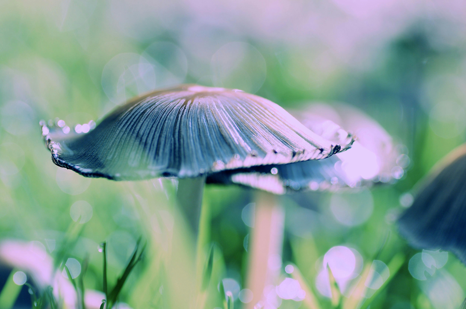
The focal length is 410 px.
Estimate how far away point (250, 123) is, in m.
0.044
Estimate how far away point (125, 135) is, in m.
0.044
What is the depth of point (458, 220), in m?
0.056
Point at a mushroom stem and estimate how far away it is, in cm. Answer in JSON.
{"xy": [191, 199], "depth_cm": 5.2}
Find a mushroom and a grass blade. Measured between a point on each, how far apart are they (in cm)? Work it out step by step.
Mushroom: at (185, 140), depth ≈ 4.2 cm
Grass blade: at (125, 274), depth ≈ 5.0 cm
Offset in the image plane ≈ 1.8 cm
Depth offset = 5.0 − 4.2 = 0.8 cm
Total distance = √(offset in the image plane² + depth offset²) = √(1.8² + 0.8²) = 2.0 cm
